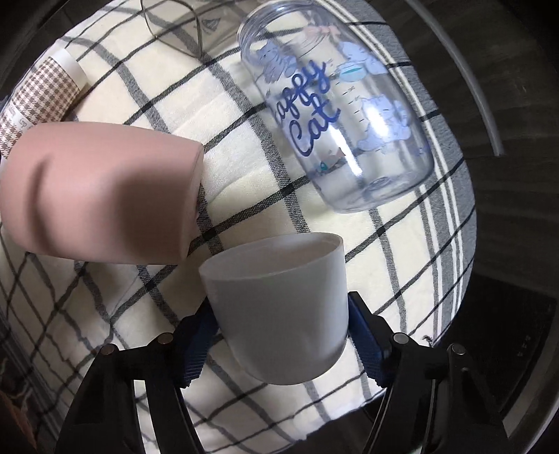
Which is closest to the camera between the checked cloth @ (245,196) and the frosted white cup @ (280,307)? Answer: The frosted white cup.
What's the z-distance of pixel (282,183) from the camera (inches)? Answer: 5.3 inches.
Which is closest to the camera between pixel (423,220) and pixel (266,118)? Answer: Pixel (266,118).
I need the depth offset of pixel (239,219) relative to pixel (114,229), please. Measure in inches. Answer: 2.7 inches.
